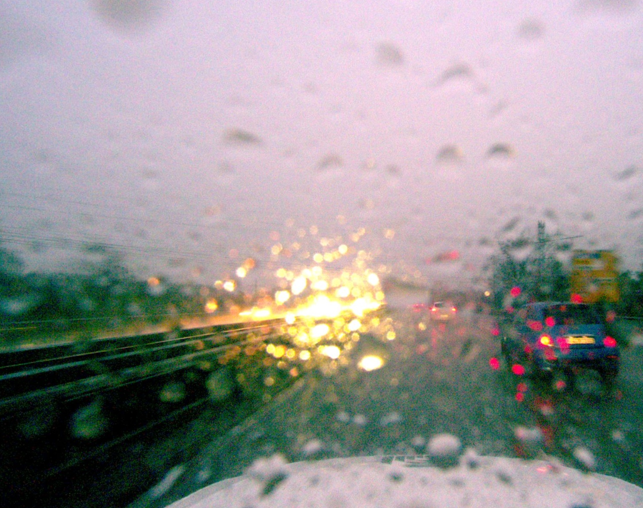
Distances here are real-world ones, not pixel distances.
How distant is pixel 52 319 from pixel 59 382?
6.03m

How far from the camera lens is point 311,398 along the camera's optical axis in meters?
6.49

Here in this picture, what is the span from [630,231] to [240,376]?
963 inches

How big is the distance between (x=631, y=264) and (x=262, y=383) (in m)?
24.3

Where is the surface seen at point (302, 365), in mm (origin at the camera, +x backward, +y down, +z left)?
(-9978, 2609, 365)

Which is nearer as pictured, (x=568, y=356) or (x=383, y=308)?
(x=568, y=356)

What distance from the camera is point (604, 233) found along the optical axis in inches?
896

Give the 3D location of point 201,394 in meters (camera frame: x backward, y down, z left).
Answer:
(-6.72, 2.13, 1.74)

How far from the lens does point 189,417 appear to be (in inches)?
235

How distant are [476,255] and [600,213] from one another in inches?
1123

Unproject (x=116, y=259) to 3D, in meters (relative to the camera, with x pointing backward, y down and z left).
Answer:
(-33.92, 0.61, 14.13)

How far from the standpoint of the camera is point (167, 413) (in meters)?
5.70

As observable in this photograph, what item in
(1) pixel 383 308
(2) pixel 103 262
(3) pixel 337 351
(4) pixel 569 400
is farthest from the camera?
(1) pixel 383 308

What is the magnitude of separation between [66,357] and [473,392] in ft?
19.1

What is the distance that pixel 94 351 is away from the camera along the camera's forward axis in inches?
258

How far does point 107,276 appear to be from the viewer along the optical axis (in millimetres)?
33833

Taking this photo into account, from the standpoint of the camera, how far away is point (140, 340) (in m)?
7.58

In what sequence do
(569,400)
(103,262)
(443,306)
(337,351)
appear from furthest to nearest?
1. (103,262)
2. (443,306)
3. (337,351)
4. (569,400)

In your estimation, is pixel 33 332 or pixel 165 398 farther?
pixel 33 332

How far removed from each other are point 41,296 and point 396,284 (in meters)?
46.0

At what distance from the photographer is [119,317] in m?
28.4

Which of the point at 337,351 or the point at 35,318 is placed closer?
the point at 35,318

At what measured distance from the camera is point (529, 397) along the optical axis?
19.6 ft
